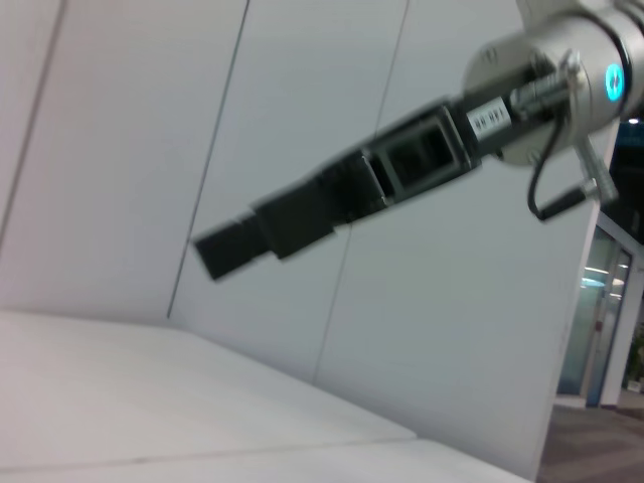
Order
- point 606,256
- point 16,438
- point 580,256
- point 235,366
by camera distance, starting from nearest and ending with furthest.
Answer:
point 16,438
point 580,256
point 235,366
point 606,256

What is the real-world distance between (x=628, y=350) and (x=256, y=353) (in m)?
4.68

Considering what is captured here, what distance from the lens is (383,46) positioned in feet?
3.58

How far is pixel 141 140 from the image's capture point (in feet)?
3.70

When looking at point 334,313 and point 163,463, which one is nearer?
point 163,463

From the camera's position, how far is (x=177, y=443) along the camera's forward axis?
563 mm

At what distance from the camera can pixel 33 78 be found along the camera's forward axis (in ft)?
3.16

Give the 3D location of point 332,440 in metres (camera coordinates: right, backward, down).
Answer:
(0.019, -0.698, 0.222)

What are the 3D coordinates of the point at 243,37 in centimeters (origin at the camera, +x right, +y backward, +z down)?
(-15.2, -129.4, -43.5)

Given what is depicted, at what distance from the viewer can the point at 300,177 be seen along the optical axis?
3.756 ft

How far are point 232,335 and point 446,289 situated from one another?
1.445 ft

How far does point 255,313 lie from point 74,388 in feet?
1.69

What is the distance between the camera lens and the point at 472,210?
928 mm

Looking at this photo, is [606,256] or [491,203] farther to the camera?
[606,256]

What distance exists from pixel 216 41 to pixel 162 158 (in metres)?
0.26

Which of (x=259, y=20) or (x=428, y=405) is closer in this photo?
(x=428, y=405)

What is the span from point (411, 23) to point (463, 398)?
63.6cm

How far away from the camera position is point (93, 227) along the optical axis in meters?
1.08

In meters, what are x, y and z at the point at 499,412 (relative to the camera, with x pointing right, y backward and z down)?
(0.251, -0.844, 0.229)

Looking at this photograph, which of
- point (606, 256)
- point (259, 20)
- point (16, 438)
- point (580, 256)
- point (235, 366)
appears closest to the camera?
point (16, 438)

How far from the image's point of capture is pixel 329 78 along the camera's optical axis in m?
1.15

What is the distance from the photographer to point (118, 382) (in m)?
0.72

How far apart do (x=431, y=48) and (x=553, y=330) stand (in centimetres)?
51.0
